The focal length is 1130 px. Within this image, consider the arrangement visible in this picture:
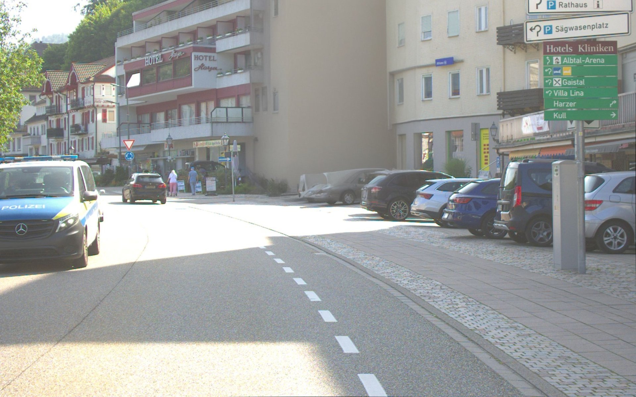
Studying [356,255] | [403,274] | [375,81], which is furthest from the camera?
[375,81]

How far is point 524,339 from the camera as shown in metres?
10.8

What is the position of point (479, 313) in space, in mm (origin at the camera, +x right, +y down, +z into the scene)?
(1838, 1331, 12763)

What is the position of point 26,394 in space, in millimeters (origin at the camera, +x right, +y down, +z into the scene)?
(-2029, 1392, 7948)

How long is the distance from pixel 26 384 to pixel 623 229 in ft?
49.2

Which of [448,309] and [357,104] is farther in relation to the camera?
[357,104]

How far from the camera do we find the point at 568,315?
12.5 meters

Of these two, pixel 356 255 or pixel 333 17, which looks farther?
pixel 333 17

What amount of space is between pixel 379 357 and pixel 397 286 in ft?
20.7

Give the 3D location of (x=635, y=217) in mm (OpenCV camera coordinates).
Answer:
(5895, 431, 20962)

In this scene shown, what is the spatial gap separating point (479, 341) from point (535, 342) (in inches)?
20.7

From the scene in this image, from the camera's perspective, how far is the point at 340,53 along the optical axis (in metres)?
79.3

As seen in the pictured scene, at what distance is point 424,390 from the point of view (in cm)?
826

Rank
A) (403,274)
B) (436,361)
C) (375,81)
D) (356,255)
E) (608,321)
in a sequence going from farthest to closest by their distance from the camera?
(375,81) > (356,255) > (403,274) > (608,321) > (436,361)

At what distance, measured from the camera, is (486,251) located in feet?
74.6

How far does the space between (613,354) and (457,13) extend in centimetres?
6076

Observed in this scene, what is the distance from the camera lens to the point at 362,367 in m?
9.05

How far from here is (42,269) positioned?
19.3m

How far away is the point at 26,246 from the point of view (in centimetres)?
1893

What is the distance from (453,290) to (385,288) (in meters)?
0.96

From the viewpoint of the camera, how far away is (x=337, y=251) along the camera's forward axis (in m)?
23.9

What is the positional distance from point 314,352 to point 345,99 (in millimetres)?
69257

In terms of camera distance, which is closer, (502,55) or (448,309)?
(448,309)
